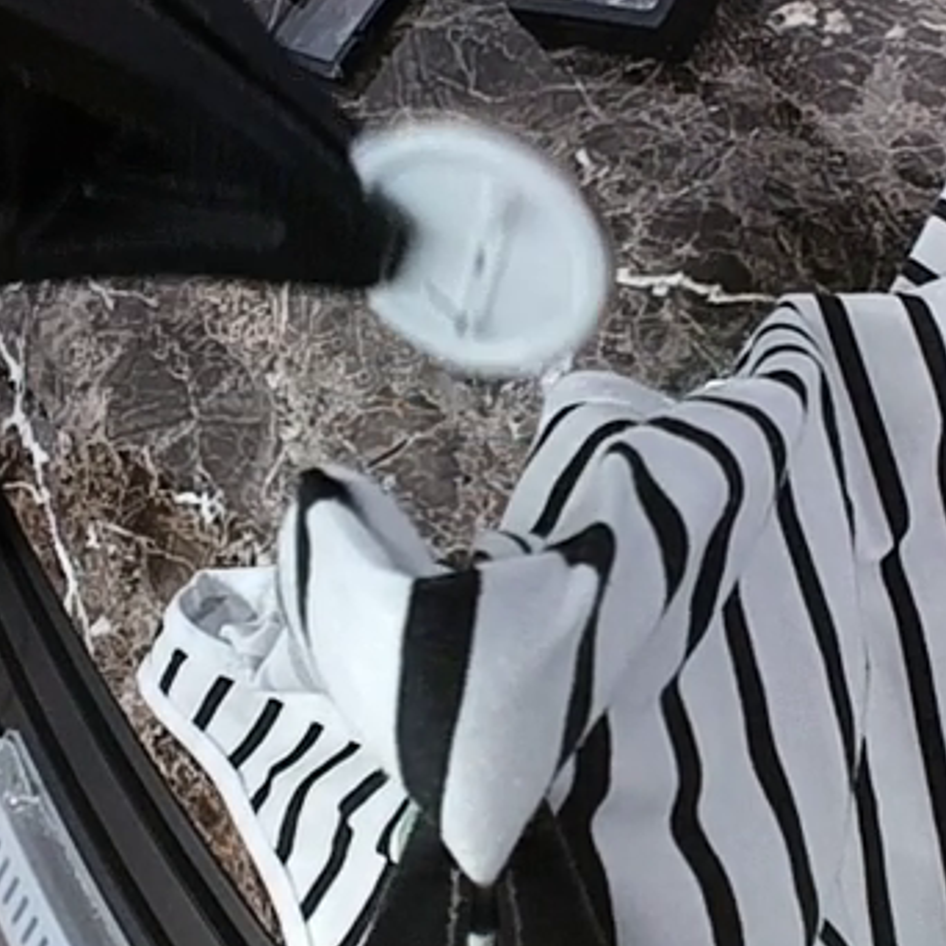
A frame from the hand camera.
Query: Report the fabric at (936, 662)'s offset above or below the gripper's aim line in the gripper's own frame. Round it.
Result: You'd move 0.05 m down.
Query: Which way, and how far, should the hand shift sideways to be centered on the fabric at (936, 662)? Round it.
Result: It comes to 0.10 m right.
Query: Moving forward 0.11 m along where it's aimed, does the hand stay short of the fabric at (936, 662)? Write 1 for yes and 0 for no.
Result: 0
